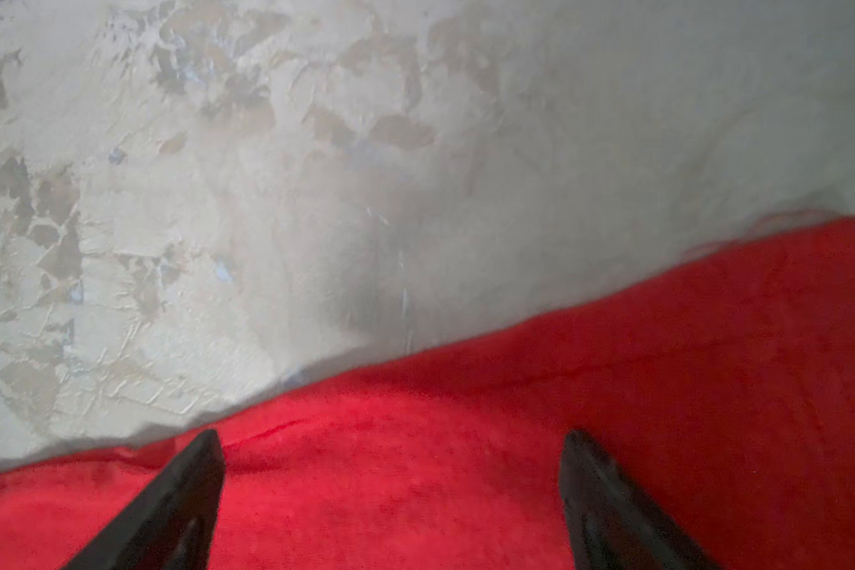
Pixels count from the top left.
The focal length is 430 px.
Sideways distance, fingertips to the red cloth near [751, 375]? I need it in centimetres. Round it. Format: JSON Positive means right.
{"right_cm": 7}
